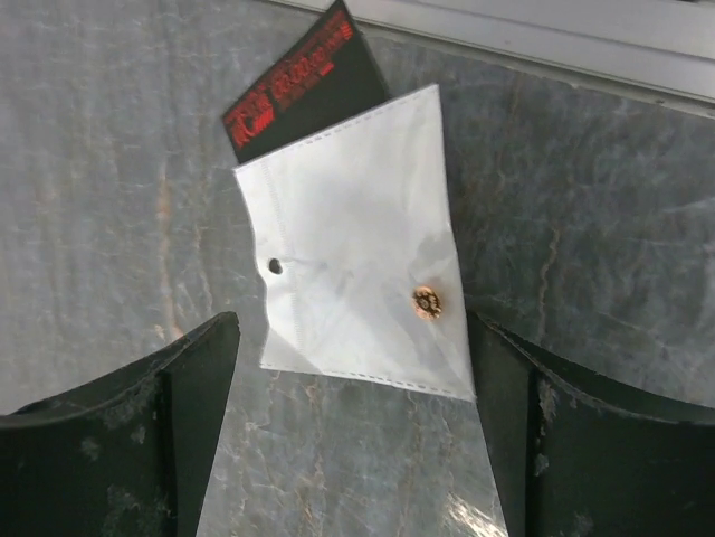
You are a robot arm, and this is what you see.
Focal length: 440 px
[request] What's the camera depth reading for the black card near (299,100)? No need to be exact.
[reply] approximately 18 cm
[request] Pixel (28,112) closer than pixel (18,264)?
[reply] yes
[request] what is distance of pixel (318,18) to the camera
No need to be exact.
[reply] approximately 17 cm
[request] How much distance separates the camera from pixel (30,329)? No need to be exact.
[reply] approximately 38 cm
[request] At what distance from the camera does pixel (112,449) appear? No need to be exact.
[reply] approximately 7 cm
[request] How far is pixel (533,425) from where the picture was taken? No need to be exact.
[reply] approximately 9 cm
